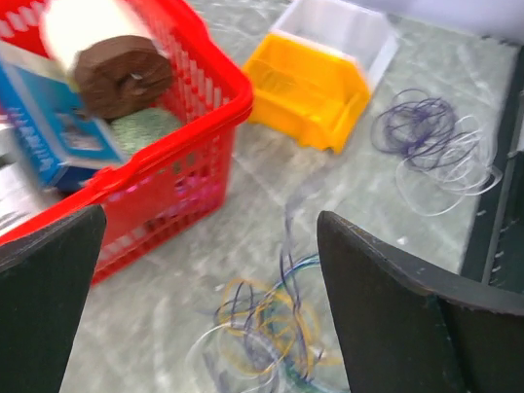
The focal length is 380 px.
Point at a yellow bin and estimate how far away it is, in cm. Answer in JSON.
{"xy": [313, 94], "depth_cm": 61.9}
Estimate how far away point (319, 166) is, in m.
0.56
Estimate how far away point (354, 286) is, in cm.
10.7
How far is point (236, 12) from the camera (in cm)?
73.7
